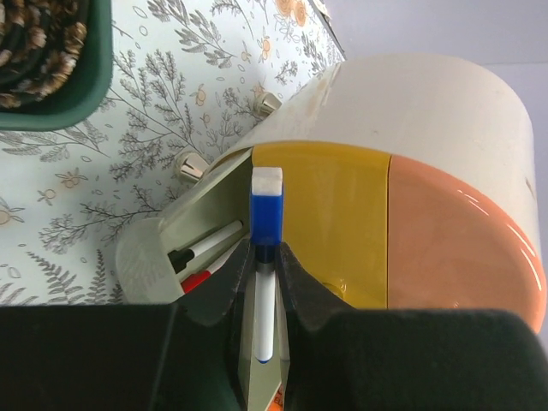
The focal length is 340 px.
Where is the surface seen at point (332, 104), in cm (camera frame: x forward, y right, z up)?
(22.0, 4.3, 6.8)

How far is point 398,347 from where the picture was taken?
32 millimetres

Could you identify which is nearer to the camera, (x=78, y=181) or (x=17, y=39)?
(x=17, y=39)

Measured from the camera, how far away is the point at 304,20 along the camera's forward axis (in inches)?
16.24

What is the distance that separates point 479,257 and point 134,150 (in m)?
0.23

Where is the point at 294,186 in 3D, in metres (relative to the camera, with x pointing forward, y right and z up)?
(0.196, 0.016, 0.013)

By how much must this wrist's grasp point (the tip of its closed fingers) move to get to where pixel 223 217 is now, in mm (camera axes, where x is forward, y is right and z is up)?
(145, -37, 11)

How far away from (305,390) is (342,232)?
14.5 centimetres

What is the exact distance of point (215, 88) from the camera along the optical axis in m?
0.30

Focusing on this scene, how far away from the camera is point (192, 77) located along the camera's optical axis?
27.6 centimetres

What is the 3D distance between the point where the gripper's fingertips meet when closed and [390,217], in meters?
0.07

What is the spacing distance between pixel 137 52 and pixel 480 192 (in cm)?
22.7

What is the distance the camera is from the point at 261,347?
0.568 ft

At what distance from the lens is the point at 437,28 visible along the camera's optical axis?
0.47 m

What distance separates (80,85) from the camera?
0.413 feet

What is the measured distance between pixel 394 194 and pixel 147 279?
0.14m

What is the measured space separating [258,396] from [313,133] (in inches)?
8.96

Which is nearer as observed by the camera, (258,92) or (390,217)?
(390,217)

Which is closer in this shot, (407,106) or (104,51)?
(104,51)

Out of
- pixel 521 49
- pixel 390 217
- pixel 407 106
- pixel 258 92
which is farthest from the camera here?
pixel 521 49

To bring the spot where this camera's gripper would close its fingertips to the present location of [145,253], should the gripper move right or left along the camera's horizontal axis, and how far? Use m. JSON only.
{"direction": "left", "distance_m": 0.059}

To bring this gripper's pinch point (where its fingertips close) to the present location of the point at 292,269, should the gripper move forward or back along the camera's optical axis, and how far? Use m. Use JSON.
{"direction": "back", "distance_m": 0.043}

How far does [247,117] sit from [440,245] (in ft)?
0.77

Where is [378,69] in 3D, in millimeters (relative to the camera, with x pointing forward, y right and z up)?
(248, 82, 103)

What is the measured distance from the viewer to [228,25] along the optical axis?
0.30 meters

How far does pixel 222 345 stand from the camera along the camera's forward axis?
0.06m

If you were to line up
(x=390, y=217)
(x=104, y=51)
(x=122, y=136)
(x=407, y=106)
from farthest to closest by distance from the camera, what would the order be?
(x=122, y=136), (x=407, y=106), (x=390, y=217), (x=104, y=51)
